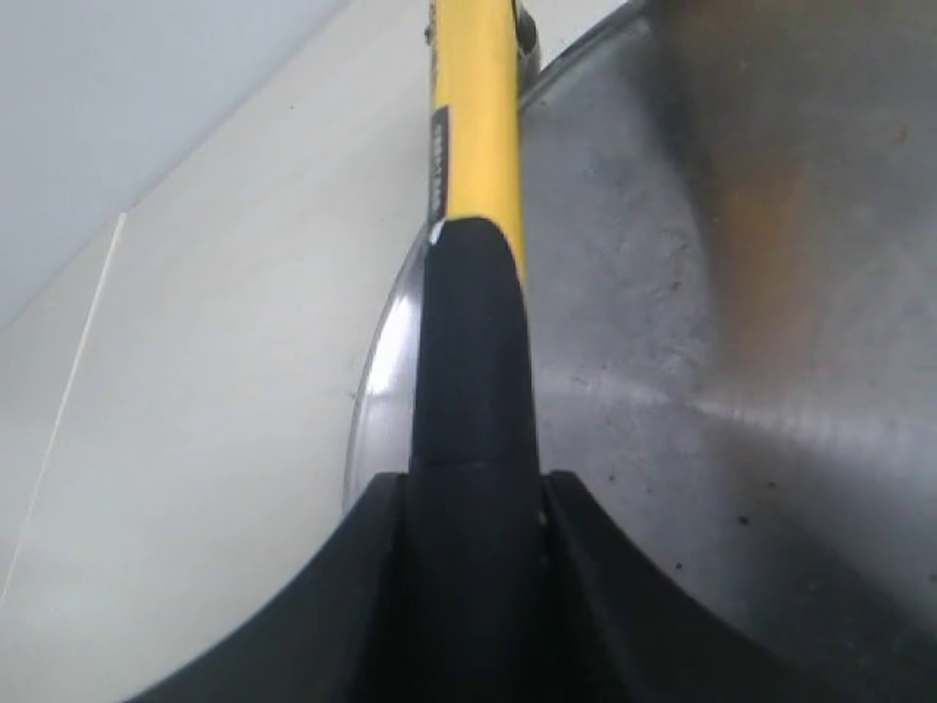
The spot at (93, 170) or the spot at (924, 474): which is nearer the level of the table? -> The spot at (924, 474).
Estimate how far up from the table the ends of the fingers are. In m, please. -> 0.051m.
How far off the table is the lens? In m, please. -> 0.135m.
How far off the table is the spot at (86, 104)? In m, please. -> 0.074m.
